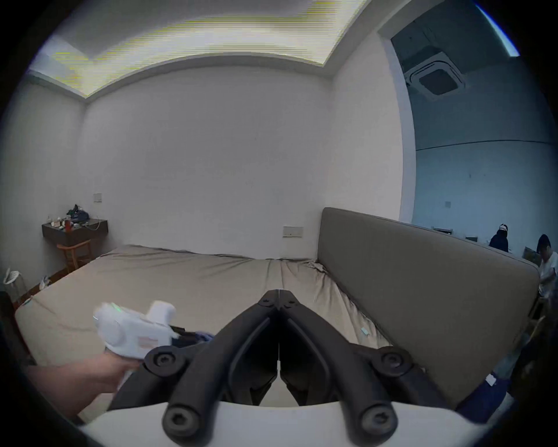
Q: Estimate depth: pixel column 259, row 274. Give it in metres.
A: 1.138 metres
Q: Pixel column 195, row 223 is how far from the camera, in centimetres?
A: 131.9 centimetres
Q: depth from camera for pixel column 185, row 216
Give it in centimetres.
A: 129.4 centimetres
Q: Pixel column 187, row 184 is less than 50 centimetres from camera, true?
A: no
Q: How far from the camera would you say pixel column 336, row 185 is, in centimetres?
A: 129.9 centimetres
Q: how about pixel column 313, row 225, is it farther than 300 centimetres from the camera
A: no
